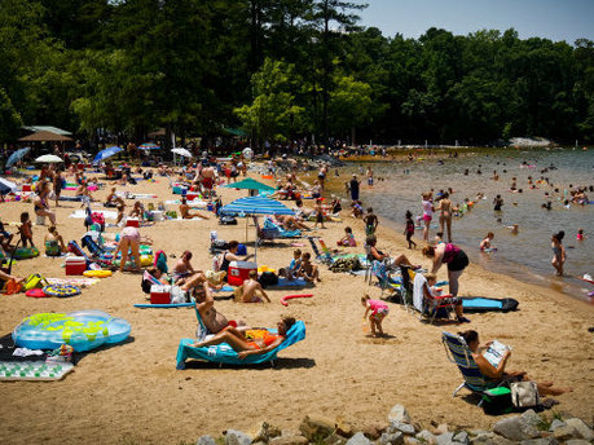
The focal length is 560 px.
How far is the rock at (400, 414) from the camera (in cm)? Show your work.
Edge pixels: (387, 418), (410, 418)
Real span ~ 27.0 cm
Span in pixels = 410 - 387 = 23 px
Distance from the camera = focal length * real span / span in pixels = 560 * 27.0 / 23 = 657.4 cm
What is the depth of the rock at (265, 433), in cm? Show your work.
Edge pixels: (252, 433), (281, 433)
Real span ~ 31.3 cm
Span in pixels = 281 - 252 = 29 px
Distance from the camera = focal length * real span / span in pixels = 560 * 31.3 / 29 = 604.4 cm
